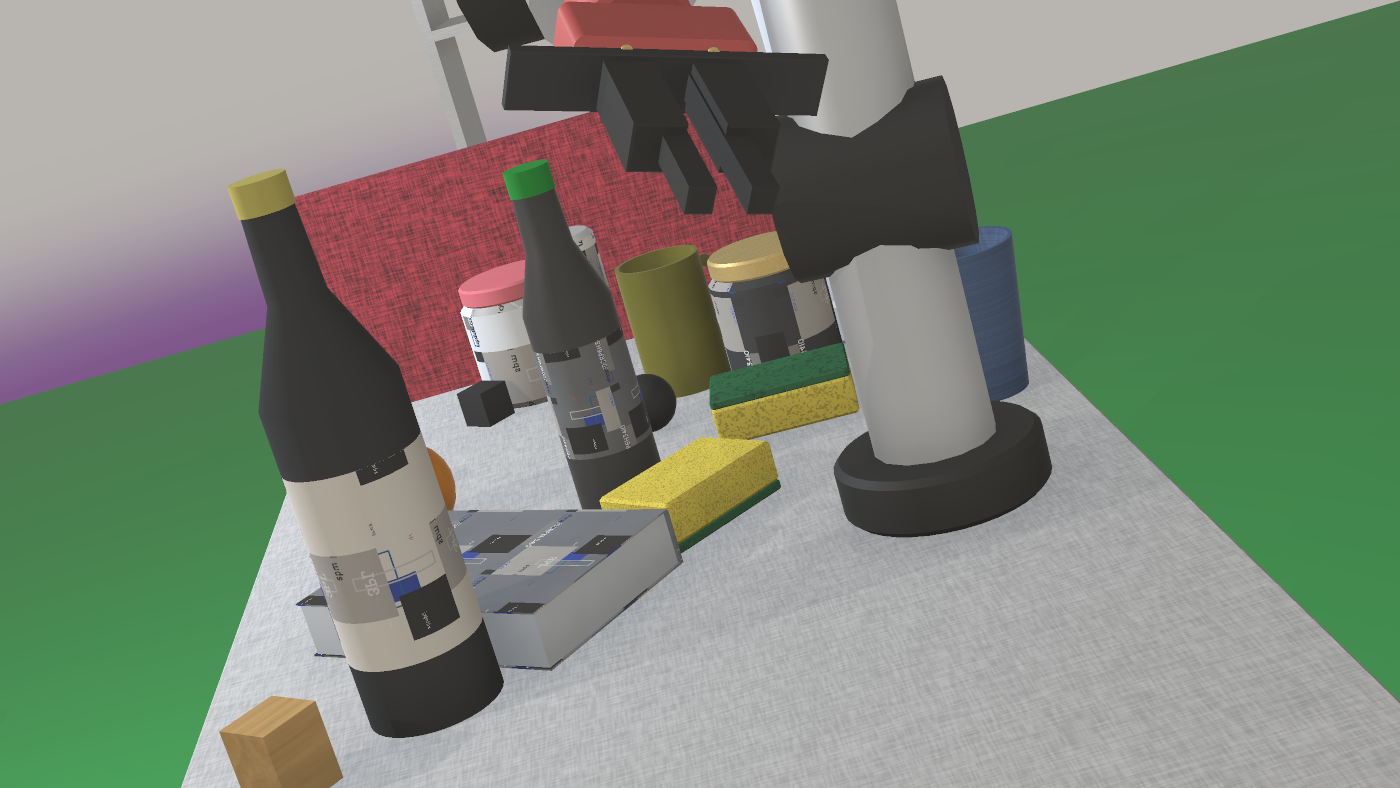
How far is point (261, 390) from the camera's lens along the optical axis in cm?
98.5

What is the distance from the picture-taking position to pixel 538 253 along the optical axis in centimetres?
122.4

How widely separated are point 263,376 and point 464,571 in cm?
14.9

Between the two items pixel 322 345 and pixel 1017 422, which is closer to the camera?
pixel 322 345

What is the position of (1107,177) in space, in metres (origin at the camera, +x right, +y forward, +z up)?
(1.039, 4.892, 0.552)

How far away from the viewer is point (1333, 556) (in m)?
2.589

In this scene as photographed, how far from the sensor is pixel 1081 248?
433.9cm

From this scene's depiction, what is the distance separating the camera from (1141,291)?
3.920 m

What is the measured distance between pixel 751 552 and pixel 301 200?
3.044 ft

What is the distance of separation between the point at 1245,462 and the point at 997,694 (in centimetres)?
219.2

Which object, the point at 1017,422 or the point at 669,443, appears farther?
the point at 669,443

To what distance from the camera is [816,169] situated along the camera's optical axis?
1.040 m

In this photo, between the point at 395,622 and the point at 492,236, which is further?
the point at 492,236

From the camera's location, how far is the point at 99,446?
5088 millimetres

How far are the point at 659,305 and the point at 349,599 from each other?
1.649 feet

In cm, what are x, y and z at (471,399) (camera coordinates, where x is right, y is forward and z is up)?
(-18.2, 153.1, -0.4)

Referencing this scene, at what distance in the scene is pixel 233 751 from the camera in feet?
3.203
